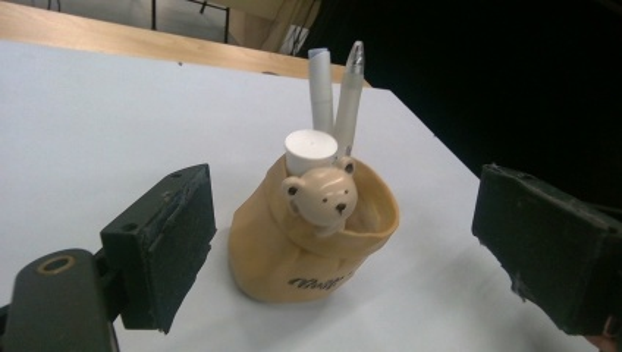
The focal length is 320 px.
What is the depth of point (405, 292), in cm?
25.4
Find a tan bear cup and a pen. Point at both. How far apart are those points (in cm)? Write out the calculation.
Tan bear cup: pixel (316, 219), depth ~ 13.7 cm
Pen: pixel (355, 65), depth ~ 16.4 cm
Difference in the image plane ~ 7.9 cm
Depth difference = 16.4 - 13.7 = 2.7 cm
Distance = sqrt(difference in the image plane**2 + depth difference**2) = sqrt(7.9**2 + 2.7**2) = 8.3 cm
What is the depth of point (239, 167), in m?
0.264
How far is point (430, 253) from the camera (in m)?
0.308
